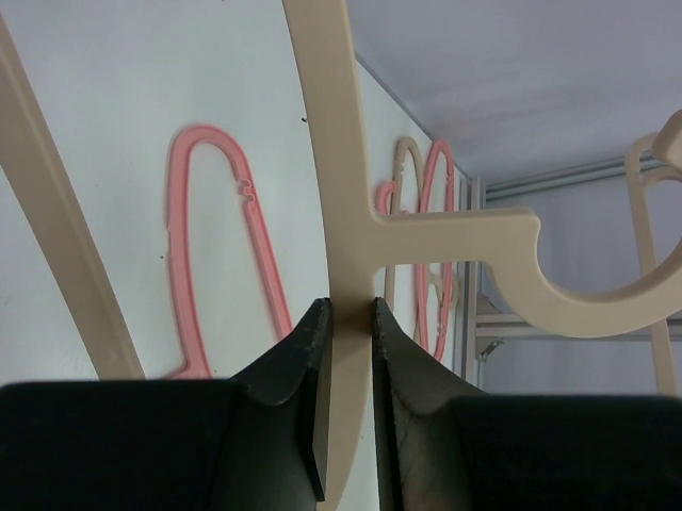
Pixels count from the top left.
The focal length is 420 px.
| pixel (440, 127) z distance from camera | 77 centimeters |
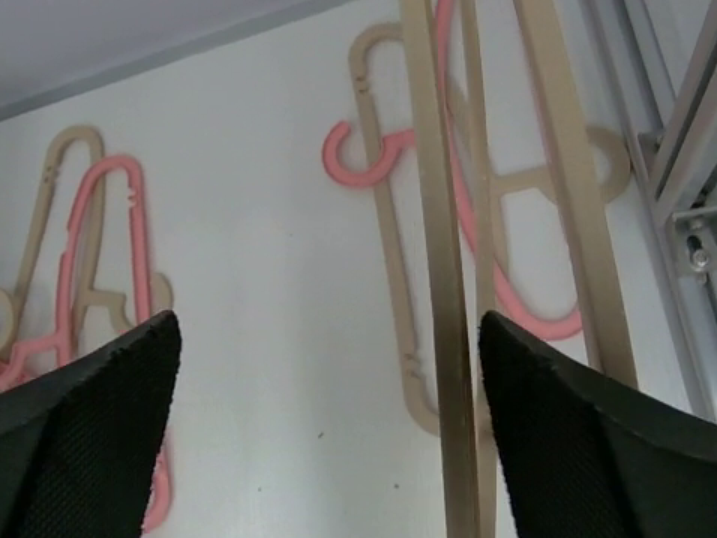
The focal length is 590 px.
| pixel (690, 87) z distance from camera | 31 centimeters |
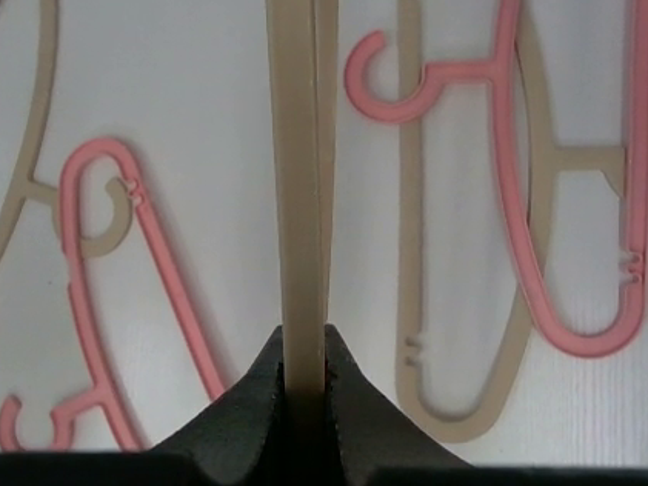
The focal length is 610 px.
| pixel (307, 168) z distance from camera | 10 centimeters |
